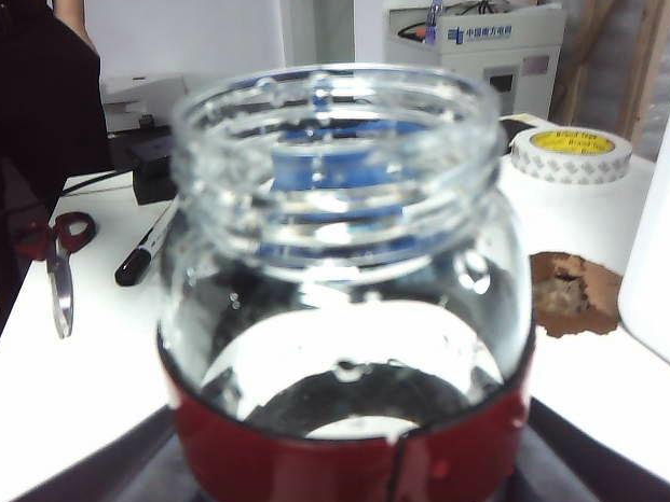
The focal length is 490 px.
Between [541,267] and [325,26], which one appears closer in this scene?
[541,267]

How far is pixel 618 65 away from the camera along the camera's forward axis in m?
1.622

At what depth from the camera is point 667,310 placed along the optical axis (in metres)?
0.265

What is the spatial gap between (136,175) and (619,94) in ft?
5.601

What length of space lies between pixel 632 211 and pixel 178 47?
3344 mm

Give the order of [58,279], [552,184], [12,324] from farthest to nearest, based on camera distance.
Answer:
[552,184], [58,279], [12,324]

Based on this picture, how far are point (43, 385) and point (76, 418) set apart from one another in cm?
3.9

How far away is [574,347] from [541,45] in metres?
1.559

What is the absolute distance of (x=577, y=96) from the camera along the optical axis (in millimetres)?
1805

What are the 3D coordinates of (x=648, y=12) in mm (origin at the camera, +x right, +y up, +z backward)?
(956, 728, -1470)

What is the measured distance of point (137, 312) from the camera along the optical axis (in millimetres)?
329

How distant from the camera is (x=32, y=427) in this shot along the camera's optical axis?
0.826 feet

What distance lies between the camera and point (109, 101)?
3.161 m

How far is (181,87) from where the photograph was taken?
3.253 meters

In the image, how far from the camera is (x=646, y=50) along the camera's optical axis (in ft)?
4.964

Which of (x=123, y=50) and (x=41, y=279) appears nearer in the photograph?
(x=41, y=279)

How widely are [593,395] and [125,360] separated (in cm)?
25.6

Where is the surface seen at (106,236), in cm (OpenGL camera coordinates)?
(-19.5, 1.2, -42.5)

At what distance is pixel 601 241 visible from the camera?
0.381 meters

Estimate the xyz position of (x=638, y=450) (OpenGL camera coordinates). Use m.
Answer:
(0.136, -0.090, -0.218)

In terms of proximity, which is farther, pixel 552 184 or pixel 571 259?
pixel 552 184

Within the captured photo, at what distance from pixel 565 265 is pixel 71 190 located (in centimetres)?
47.2

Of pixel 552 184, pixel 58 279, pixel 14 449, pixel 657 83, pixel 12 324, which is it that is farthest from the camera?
pixel 657 83
